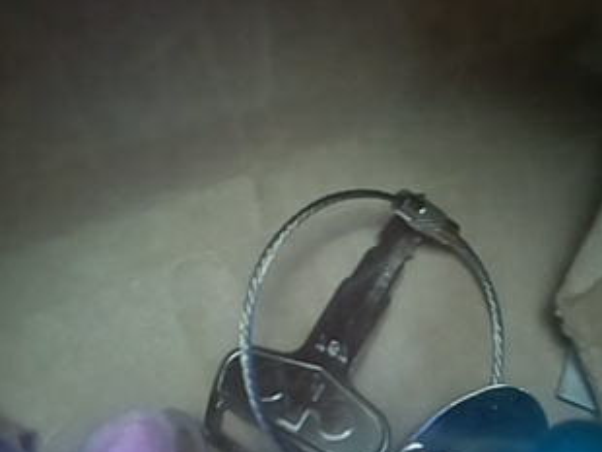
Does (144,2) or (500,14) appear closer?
(144,2)

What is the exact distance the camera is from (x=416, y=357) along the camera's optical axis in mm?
109

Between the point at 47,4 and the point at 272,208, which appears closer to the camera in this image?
the point at 47,4

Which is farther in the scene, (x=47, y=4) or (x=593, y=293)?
(x=593, y=293)

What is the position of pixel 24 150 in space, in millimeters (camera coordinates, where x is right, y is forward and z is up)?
(-43, 98, 12)

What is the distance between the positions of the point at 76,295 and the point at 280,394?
0.037 m

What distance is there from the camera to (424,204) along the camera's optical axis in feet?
0.378

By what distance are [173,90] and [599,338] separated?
0.084m

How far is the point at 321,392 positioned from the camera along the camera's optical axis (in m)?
0.102

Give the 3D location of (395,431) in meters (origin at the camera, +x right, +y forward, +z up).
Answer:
(0.016, 0.105, -0.034)

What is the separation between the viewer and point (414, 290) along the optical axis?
0.112 m

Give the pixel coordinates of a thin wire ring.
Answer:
(420, 212)

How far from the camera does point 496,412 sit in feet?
0.346

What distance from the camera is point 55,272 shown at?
0.101 meters

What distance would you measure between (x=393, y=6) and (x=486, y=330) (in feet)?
0.188

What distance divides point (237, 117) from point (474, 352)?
0.057 m

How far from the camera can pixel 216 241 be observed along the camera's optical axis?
0.108m

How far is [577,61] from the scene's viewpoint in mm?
123
